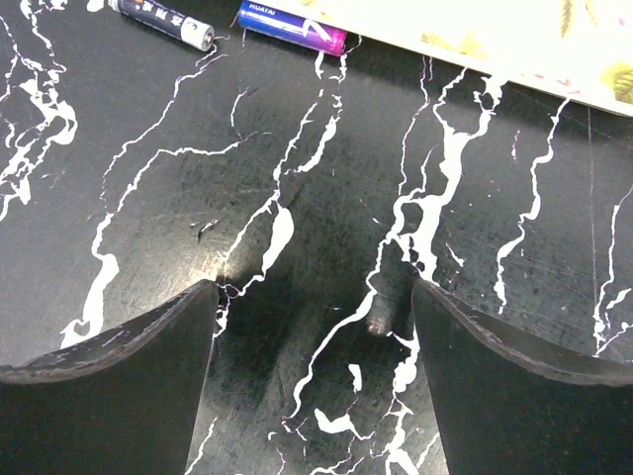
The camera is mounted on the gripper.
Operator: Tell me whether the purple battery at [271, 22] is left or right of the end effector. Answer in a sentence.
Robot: It's left for the purple battery at [271, 22].
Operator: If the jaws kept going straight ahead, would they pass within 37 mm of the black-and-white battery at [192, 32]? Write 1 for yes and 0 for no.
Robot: 0
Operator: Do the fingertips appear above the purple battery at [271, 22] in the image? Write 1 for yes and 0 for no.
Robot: 0.
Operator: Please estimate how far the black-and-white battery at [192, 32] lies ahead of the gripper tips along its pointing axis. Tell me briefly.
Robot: 79 mm.
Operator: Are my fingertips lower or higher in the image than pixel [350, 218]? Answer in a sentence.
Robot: The fingertips are lower in the image.
